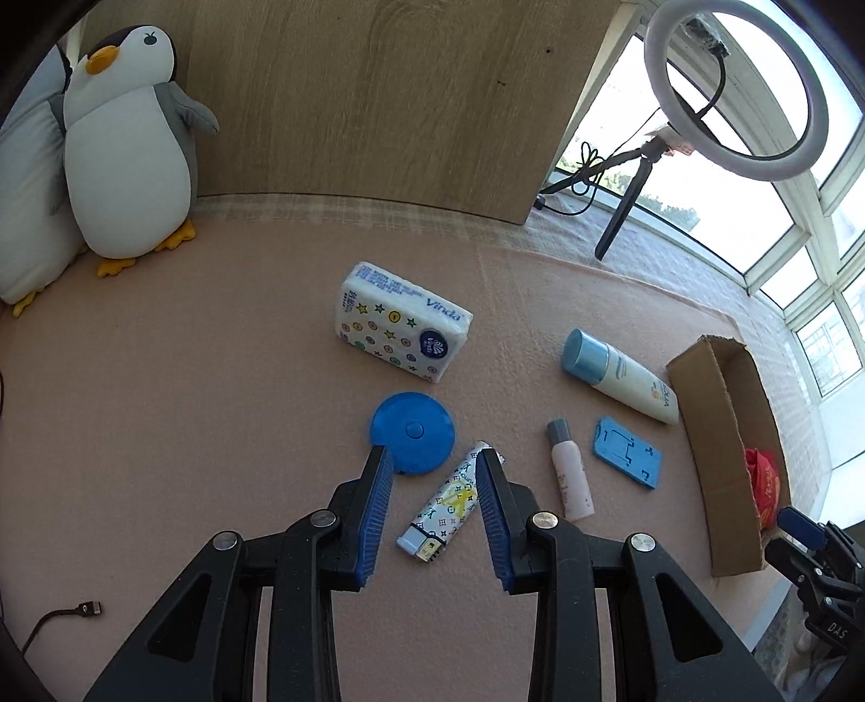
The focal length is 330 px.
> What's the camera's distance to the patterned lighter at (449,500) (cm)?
Roughly 18 centimeters from the viewpoint.
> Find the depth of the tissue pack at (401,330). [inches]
Close to 7 inches.
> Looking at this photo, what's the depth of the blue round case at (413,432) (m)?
0.19 meters from the camera.
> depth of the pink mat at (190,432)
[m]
0.16 meters or so.
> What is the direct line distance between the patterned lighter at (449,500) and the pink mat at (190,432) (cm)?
The distance is about 16 centimeters.
